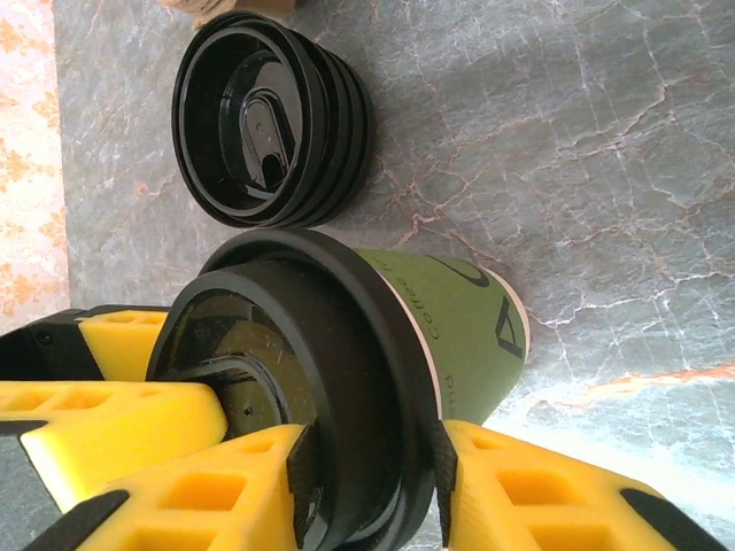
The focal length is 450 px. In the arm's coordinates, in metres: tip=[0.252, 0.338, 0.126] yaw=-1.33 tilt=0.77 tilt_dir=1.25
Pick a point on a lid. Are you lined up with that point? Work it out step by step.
Lid: at (373, 460)
Where the gripper would land, going straight down: (373, 440)
Error right in the image ≈ 0.001 m
Error up in the image ≈ -0.003 m
Image right, in the arm's axes = (cos(yaw), sin(yaw)) = (cos(-1.33), sin(-1.33)) = (0.238, -0.971)
Image up, in the arm's axes = (-sin(yaw), cos(yaw)) = (0.971, 0.238)
Move = error right × image right + error up × image up = 0.001 × (0.238, -0.971) + (-0.003) × (0.971, 0.238) = (-0.003, -0.002) m
New position = tip + move = (0.252, 0.338) + (-0.003, -0.002) = (0.249, 0.336) m
Length of the move = √((-0.003)² + (-0.002)²) = 0.004 m
Lined up (within 0.02 m)? 0.004 < 0.02, so yes
